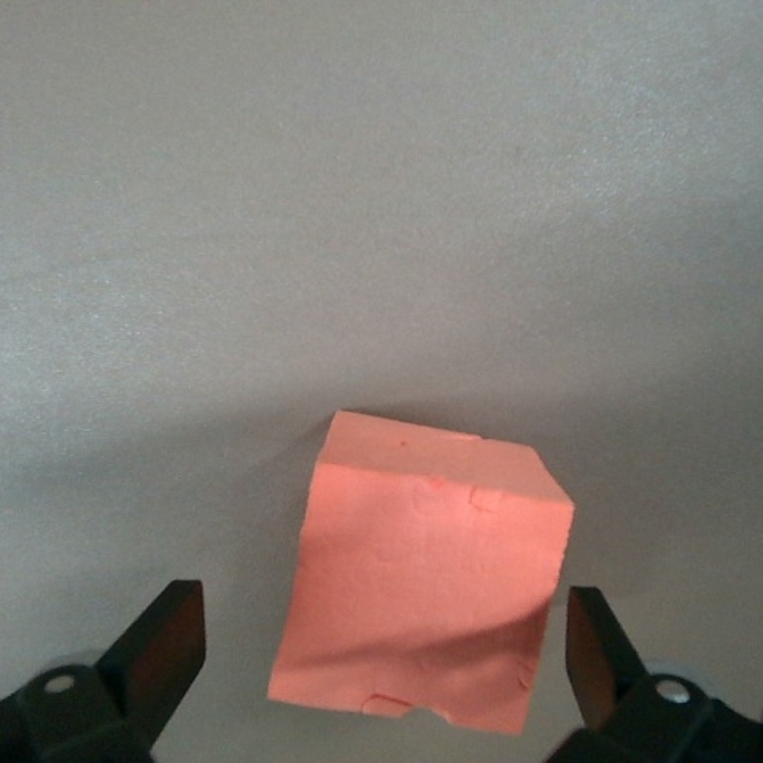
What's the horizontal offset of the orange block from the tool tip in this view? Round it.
right: 1 cm

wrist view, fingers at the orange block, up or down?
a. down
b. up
b

